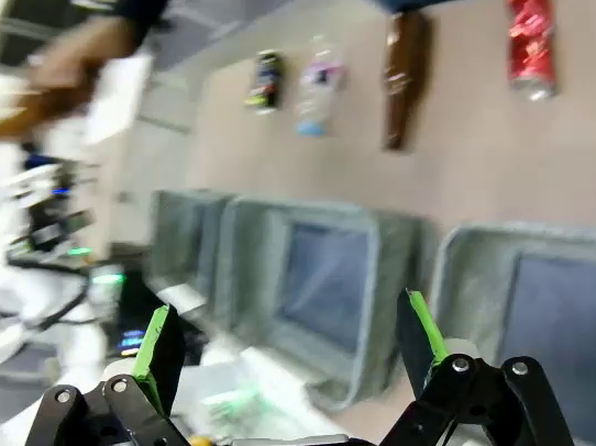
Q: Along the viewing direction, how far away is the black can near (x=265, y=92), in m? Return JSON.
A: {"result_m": 0.736}
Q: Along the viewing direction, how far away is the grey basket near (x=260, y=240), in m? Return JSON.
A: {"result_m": 0.644}
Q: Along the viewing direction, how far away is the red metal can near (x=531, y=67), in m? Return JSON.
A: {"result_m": 0.322}
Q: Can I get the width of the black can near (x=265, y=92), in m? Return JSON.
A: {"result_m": 0.051}
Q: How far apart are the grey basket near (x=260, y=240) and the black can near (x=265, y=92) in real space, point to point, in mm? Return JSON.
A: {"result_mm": 286}
